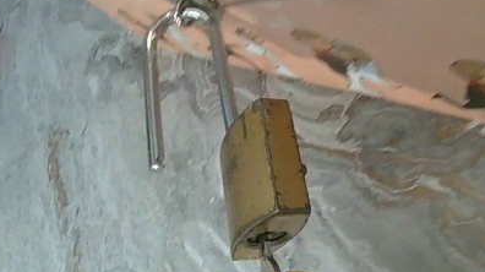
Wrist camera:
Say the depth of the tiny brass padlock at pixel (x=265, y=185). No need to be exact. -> ~0.09m
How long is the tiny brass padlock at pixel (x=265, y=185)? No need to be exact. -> ~0.03m
